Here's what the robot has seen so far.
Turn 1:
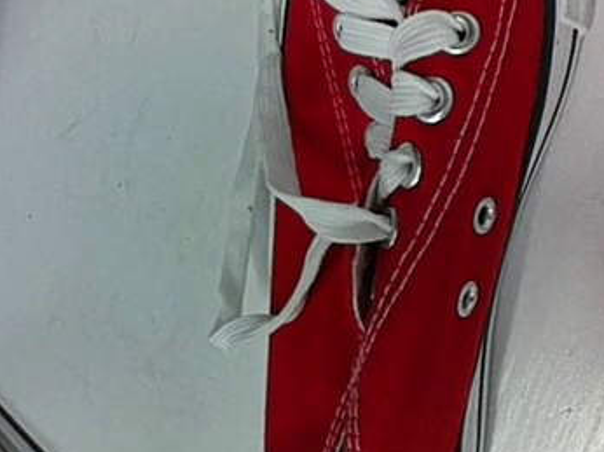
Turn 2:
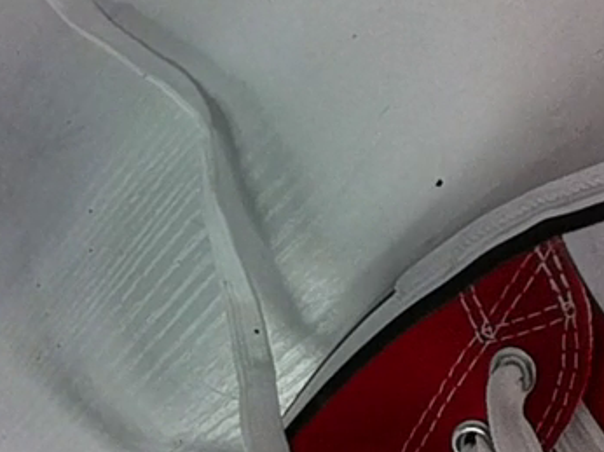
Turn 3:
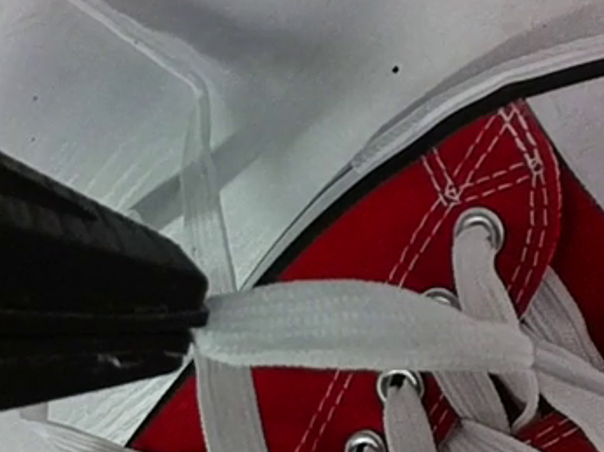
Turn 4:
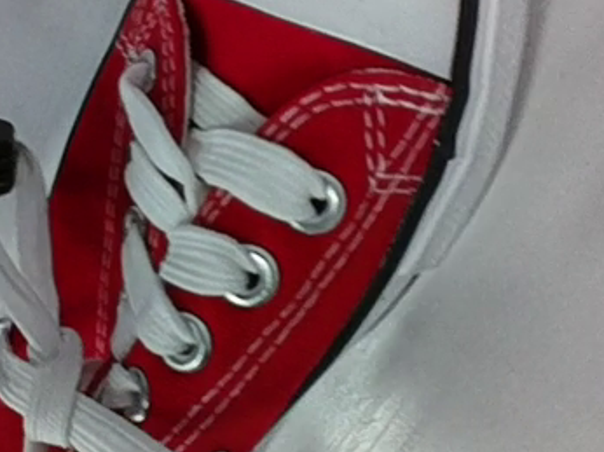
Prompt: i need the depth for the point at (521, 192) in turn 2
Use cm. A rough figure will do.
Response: about 14 cm

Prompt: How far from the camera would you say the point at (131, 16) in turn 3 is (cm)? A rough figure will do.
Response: about 15 cm

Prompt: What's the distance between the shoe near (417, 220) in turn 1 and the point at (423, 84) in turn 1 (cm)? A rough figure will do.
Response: about 3 cm

